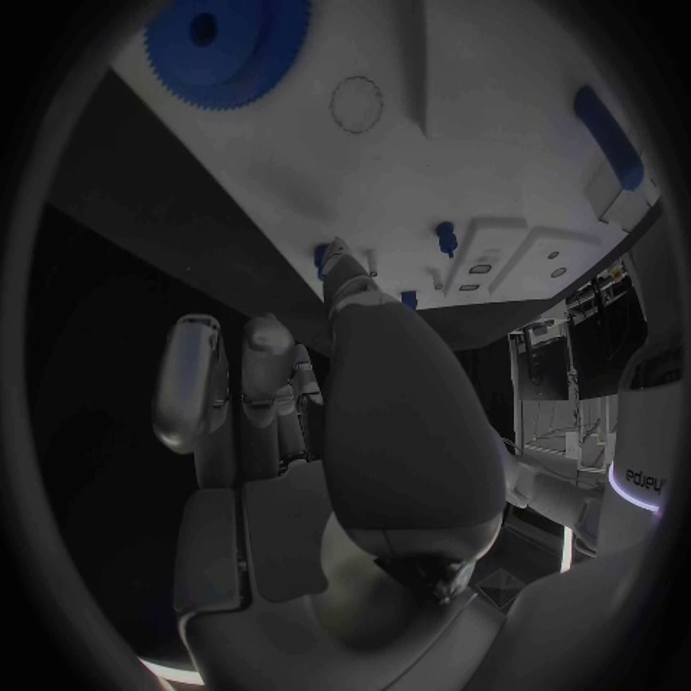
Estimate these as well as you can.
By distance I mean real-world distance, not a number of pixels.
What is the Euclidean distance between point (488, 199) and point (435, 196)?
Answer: 4.1 cm
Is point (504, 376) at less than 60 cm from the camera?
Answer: nope
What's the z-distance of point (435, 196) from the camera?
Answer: 10.4 cm
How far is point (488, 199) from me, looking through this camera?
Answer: 9.6 cm
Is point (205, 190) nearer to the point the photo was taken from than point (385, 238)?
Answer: yep
